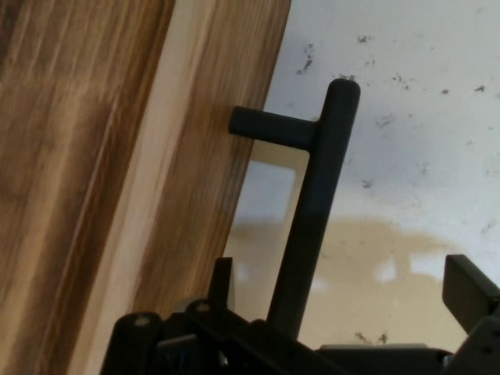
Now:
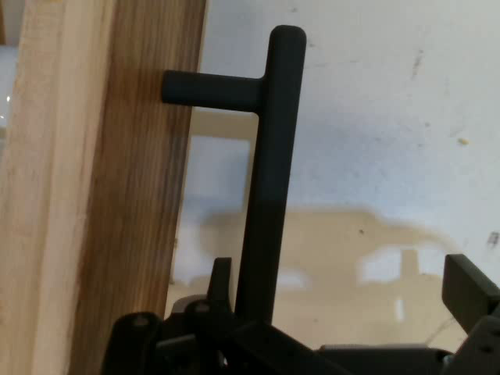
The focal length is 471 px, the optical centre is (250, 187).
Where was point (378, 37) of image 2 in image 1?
out of view
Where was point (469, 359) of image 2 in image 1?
on the gripper
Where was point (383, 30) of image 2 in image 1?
out of view
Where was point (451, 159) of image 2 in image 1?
out of view
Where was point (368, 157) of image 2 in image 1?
out of view
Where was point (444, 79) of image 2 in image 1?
out of view
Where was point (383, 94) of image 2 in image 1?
out of view
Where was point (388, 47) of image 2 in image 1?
out of view
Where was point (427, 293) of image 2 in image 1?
out of view
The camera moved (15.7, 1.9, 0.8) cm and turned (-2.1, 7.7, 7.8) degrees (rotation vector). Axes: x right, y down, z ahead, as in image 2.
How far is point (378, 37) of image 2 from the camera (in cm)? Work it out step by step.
Match in image 1: out of view, so can't triangulate
Depth by eye ≈ 25.2 cm
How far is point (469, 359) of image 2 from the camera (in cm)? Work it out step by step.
Match in image 1: it moves with the camera, so can't triangulate
Depth by eye ≈ 10.0 cm
